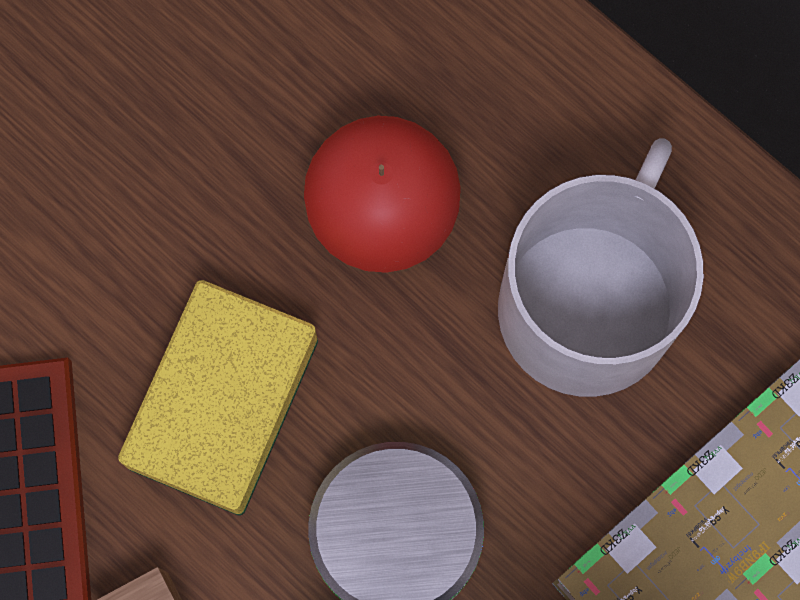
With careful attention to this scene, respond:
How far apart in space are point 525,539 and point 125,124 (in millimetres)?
301

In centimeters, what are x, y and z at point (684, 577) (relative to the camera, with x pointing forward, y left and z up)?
(83.3, -13.6, -13.3)

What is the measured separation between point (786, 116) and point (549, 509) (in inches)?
26.46

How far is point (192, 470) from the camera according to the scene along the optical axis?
2.771ft

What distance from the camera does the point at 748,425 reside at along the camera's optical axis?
849 millimetres

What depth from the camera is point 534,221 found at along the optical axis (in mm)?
837

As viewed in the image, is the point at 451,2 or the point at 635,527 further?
the point at 451,2

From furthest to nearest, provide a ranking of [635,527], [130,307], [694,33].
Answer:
[694,33] > [130,307] > [635,527]

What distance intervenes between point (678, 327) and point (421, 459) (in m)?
0.141

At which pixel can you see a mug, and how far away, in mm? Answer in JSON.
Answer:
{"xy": [600, 281], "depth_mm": 895}

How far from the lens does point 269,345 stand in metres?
0.858

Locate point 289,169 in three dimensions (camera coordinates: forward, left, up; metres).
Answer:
(0.912, 0.058, 0.069)

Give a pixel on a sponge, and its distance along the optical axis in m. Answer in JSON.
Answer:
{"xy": [219, 397], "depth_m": 0.852}

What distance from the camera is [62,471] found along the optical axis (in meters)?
0.863

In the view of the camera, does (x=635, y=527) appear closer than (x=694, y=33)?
Yes

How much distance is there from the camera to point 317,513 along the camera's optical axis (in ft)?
2.748

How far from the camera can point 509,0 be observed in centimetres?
93.3

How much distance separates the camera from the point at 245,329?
0.860 m

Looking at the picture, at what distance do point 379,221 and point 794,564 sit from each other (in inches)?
10.19
